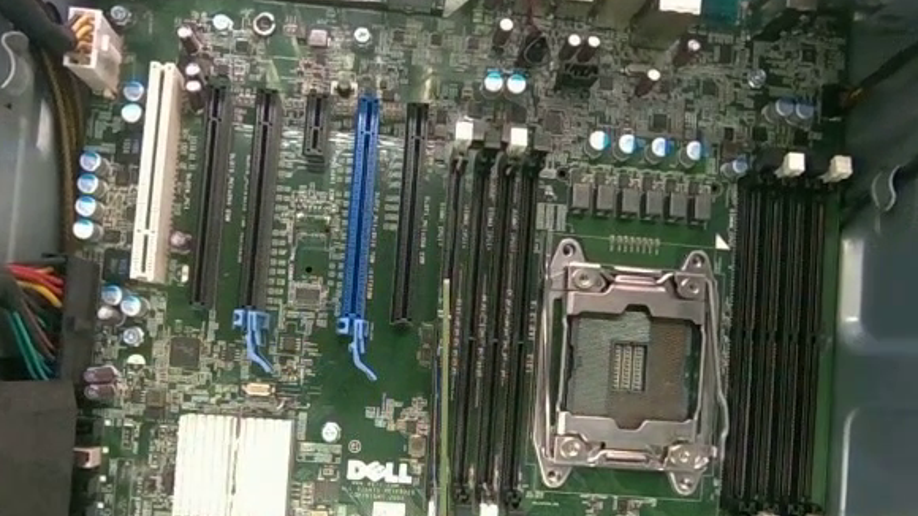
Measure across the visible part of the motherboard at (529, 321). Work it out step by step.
Real size ~ 30.2 cm
Edge pixels: (103, 300), (829, 337)
Apparent size = sqrt((829 - 103)**2 + (337 - 300)**2) = 727 px
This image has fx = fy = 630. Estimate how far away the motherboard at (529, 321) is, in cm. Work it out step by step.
Depth = focal length * real size / apparent size = 630 * 30.2 / 727 = 26.2 cm
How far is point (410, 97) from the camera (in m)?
0.26
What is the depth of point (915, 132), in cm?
23.6
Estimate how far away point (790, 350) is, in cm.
26.2
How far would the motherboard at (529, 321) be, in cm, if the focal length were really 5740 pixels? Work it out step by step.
Depth = focal length * real size / apparent size = 5740 * 30.2 / 727 = 238.4 cm
